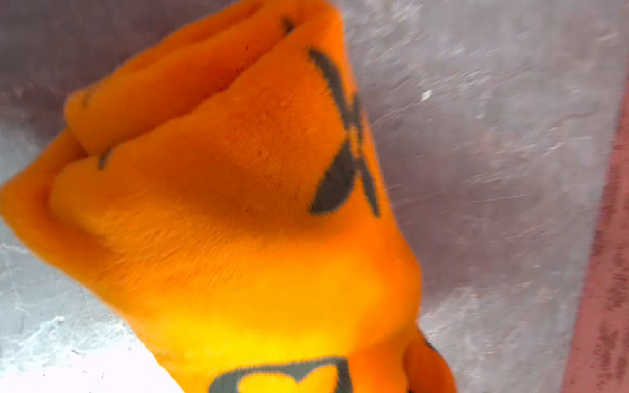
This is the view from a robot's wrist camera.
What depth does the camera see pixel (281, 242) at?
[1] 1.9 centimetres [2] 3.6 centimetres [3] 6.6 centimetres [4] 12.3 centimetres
[4]
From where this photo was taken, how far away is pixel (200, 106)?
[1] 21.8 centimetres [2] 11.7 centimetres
[2]
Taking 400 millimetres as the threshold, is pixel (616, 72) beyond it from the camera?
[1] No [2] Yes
[2]
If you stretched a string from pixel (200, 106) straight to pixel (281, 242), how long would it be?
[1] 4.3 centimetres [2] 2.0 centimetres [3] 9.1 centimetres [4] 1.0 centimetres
[1]
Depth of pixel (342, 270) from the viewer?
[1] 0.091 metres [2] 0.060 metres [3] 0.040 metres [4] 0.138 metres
[4]
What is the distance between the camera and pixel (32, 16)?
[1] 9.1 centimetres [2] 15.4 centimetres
[2]
